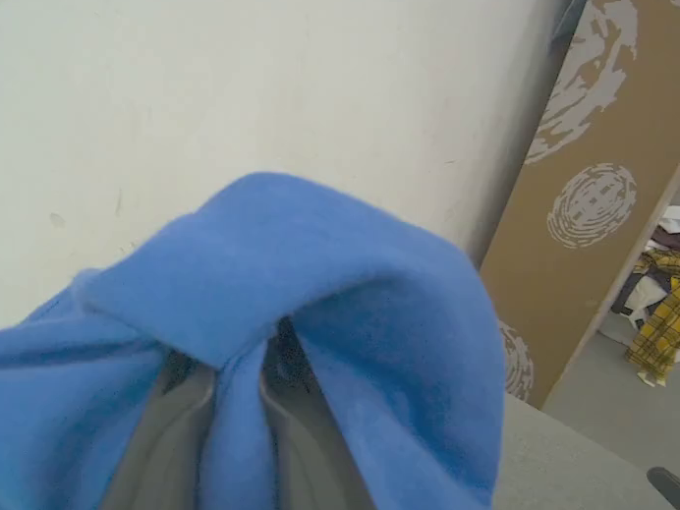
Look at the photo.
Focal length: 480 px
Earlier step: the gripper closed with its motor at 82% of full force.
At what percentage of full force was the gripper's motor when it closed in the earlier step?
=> 82%
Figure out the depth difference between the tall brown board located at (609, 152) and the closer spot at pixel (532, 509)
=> 43.4 cm.
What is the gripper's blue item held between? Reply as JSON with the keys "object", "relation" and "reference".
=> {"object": "blue cloth", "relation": "held between", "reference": "gripper fingers"}
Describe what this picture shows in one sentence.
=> A gripper holds up a bunched blue cloth in front of a pale wall, with a brown panel bearing light circular patterns and a pile of clothes off to the right.
